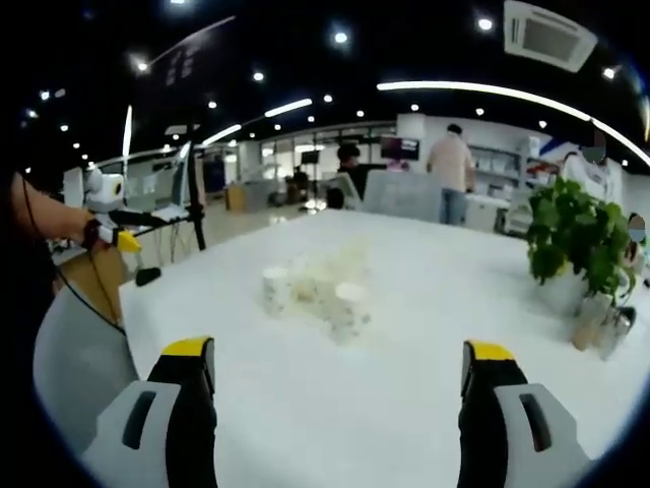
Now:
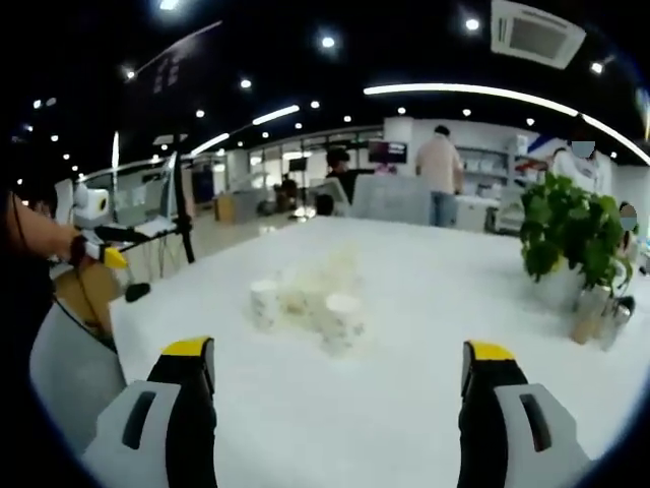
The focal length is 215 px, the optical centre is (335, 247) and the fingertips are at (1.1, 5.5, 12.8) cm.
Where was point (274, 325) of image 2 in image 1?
[284, 311]
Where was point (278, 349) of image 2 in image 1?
[288, 335]
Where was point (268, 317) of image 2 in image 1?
[278, 303]
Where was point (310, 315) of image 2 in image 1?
[320, 303]
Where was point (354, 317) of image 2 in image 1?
[362, 307]
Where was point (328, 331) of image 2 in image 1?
[337, 320]
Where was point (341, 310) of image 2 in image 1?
[350, 299]
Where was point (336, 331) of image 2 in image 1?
[345, 320]
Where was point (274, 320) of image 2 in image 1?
[284, 306]
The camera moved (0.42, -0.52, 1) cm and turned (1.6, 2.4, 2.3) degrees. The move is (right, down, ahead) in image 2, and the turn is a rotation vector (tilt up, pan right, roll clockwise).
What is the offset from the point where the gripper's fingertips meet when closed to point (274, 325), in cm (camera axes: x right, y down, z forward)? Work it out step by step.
Match in image 1: (284, 311)
Lens distortion: small
With the camera's turn undone = (284, 311) rotated by (-1.6, -2.4, -2.3) degrees = (277, 321)
Parallax in y = 321 - 325 = -4 px, too small to triangulate
Depth ≈ 34.3 cm
Right of the camera ≈ -10.4 cm
Down from the camera ≈ 13.5 cm
From the fingertips = (right, down, depth) - fingertips = (-10.4, 13.5, 34.3) - (1.1, 5.5, 12.8) = (-11.5, 8.0, 21.5) cm
Would closing now pinch that exact spot? no
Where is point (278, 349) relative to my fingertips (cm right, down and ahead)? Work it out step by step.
Match in image 1: (288, 335)
Lens distortion: too large to triangulate
Depth ≈ 30.6 cm
Right of the camera ≈ -9.0 cm
Down from the camera ≈ 16.2 cm
From the fingertips = (right, down, depth) - fingertips = (-9.0, 16.2, 30.6) - (1.1, 5.5, 12.8) = (-10.1, 10.7, 17.8) cm
Would closing now pinch that exact spot? no
